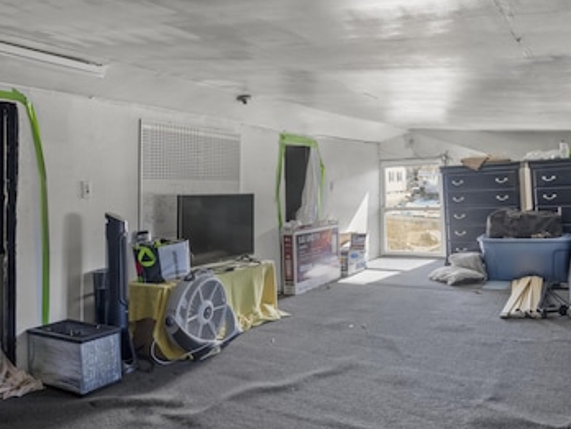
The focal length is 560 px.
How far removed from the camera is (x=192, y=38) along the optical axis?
2.73m

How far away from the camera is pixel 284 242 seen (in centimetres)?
631

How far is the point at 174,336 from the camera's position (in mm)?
3939

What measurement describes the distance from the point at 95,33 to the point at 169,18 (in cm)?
50

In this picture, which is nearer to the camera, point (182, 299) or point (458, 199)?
point (182, 299)

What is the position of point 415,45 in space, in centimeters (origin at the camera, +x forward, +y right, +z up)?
(275, 66, 85)

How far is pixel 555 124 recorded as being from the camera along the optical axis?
6.57 meters

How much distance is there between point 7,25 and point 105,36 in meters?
0.42

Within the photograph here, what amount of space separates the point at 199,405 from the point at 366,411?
941 millimetres

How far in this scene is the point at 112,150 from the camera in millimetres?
4310

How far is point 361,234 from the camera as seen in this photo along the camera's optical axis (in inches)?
309

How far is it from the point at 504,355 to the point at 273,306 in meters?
2.18

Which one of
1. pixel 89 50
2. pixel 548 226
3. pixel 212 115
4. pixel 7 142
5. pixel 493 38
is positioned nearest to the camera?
pixel 493 38

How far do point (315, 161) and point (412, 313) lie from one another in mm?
2598

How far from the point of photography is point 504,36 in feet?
8.27

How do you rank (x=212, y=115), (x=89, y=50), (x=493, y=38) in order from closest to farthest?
(x=493, y=38)
(x=89, y=50)
(x=212, y=115)

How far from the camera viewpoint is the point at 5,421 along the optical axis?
3094 millimetres

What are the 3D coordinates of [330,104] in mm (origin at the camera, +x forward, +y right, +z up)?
(5106, 422, 1016)

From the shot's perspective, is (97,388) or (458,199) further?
(458,199)

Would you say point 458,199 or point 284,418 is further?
point 458,199

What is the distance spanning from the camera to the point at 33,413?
3.19 metres

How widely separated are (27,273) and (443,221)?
19.6 ft

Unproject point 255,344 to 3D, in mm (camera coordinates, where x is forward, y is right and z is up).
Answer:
(4388, -229, -1005)
